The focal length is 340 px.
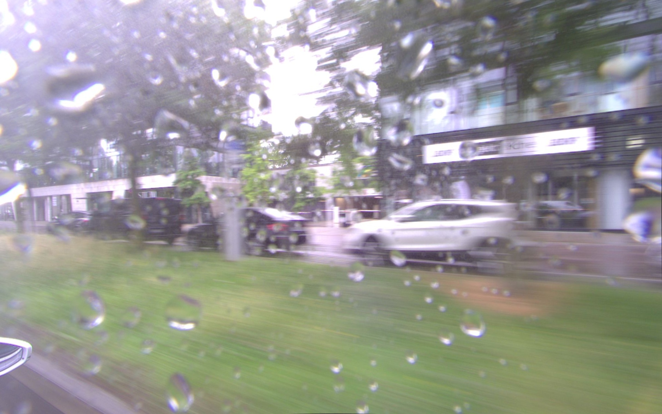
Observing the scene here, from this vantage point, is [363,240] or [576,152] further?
[576,152]

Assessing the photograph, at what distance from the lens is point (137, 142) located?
29.2 feet

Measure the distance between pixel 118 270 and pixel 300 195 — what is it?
77.0 feet

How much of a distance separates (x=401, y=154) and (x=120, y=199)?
31284 millimetres

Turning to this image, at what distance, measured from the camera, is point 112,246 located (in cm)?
1068

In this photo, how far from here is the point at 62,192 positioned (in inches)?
1676

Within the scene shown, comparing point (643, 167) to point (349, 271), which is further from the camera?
point (643, 167)

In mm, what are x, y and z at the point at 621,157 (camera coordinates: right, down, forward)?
(12726, -2345, 14867)

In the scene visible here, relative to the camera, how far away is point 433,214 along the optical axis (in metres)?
7.66

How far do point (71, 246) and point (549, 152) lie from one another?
19.1 meters

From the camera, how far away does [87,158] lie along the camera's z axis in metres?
11.9

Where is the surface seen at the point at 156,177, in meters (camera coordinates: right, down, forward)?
(-16.80, -3.33, 32.49)

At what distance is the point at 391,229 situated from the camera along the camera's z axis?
8.07 meters

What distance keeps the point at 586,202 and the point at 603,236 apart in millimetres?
1830

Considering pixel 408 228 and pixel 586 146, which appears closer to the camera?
pixel 408 228

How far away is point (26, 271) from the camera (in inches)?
271

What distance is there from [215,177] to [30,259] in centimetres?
2718

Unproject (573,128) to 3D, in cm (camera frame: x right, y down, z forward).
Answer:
(1065, -356, 1486)

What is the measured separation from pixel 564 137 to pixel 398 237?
11592 mm

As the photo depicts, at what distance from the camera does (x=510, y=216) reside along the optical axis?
4.78 m

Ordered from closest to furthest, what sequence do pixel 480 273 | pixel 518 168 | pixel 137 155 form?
1. pixel 518 168
2. pixel 480 273
3. pixel 137 155

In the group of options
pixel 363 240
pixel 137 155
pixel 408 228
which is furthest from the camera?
pixel 137 155

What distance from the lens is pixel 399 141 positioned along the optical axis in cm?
1965
